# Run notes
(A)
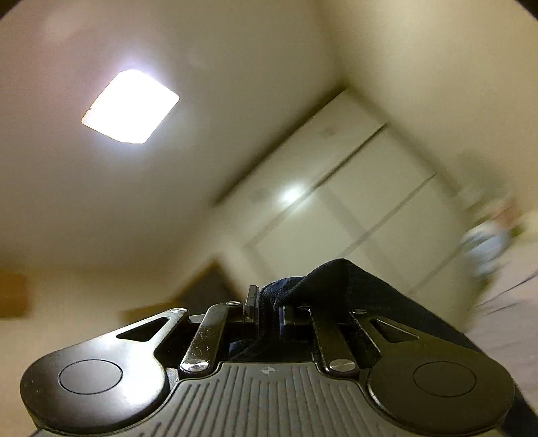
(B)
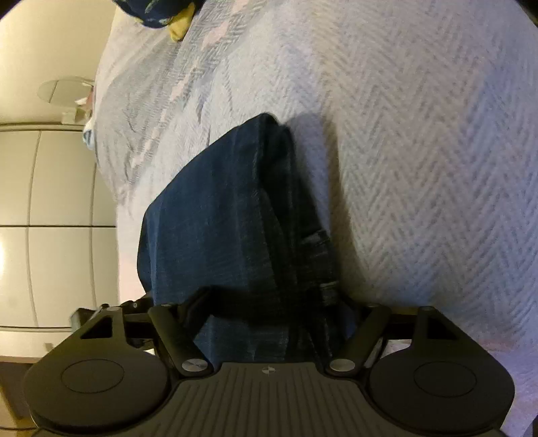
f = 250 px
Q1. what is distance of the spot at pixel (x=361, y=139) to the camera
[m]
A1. Somewhere near 0.13 m.

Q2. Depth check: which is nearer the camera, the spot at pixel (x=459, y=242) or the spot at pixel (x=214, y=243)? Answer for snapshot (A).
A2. The spot at pixel (x=459, y=242) is the nearer one.

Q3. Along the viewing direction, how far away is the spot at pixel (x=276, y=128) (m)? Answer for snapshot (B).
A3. About 0.15 m from the camera.

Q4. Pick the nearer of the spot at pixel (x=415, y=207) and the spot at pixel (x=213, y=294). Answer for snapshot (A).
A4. I'd say the spot at pixel (x=415, y=207).

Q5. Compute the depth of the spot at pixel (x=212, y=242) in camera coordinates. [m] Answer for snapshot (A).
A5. Estimated at 2.69 m.

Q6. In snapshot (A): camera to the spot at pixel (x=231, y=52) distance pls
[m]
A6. About 1.55 m.

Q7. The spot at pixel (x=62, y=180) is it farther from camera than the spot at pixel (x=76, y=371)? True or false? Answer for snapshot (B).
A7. True

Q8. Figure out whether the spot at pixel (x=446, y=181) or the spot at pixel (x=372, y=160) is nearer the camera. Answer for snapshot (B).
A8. Should be the spot at pixel (x=446, y=181).

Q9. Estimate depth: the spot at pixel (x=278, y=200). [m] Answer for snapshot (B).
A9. Roughly 0.14 m from the viewpoint.

